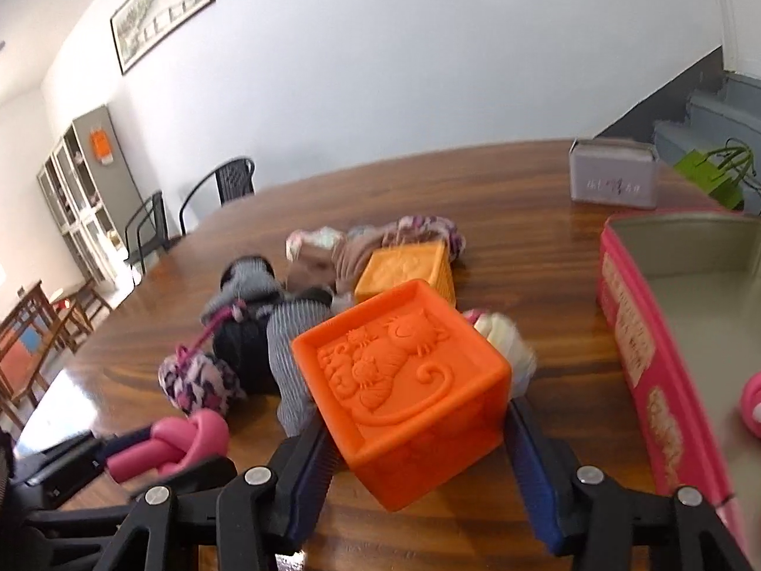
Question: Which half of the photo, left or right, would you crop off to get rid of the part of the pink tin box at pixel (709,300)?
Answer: right

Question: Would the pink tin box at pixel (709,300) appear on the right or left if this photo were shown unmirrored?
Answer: right

